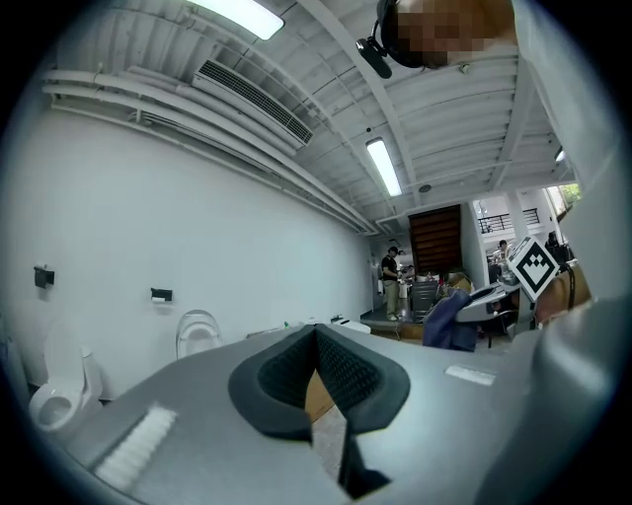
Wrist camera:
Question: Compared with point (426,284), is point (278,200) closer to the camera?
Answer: yep

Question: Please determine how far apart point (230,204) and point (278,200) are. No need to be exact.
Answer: 2 feet

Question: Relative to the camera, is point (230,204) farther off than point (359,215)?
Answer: nope

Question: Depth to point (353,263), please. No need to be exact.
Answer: 11 feet

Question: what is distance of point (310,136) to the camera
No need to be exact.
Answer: 4 feet

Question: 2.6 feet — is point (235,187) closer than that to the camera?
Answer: nope

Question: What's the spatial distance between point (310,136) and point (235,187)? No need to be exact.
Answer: 3 feet

